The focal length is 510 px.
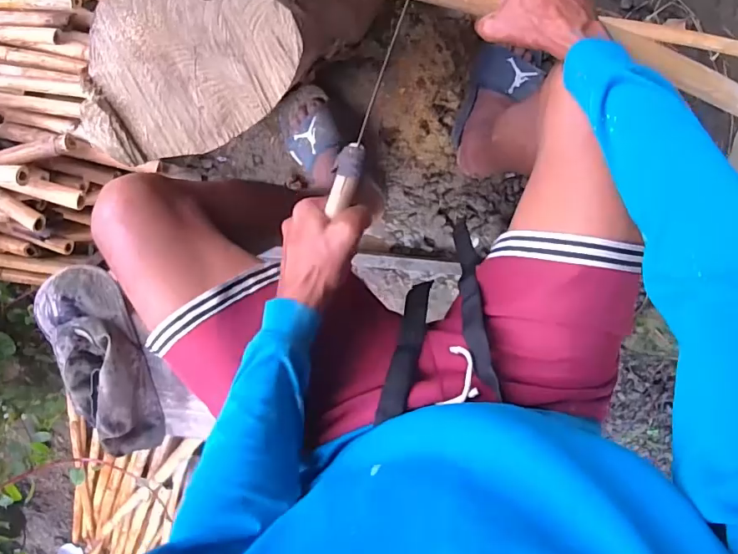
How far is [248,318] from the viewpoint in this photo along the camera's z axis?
49.4 centimetres

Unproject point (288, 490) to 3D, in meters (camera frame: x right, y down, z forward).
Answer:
(-0.067, 0.183, 0.408)

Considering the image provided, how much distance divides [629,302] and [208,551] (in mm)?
421

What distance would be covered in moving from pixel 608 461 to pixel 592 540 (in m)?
0.071

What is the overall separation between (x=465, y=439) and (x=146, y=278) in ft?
1.133

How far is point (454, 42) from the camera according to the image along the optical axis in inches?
32.00

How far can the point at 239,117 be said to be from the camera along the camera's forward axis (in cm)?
47.9

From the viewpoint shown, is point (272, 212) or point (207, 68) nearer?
point (207, 68)

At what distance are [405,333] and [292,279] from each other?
0.130 m

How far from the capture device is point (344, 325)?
0.526 metres

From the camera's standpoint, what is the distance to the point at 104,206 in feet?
1.584

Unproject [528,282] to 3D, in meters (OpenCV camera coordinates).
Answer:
(0.145, 0.005, 0.451)

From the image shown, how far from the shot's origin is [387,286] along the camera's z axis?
102.0 centimetres

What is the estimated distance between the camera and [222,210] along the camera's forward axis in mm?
560

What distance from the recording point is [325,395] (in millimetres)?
482

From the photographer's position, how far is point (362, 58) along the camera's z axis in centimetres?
83.4

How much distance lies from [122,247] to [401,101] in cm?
56.3

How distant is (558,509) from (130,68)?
51.7 cm

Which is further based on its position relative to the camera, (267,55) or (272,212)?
(272,212)

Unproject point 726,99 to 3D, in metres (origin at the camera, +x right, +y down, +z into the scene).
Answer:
(0.391, -0.187, 0.431)
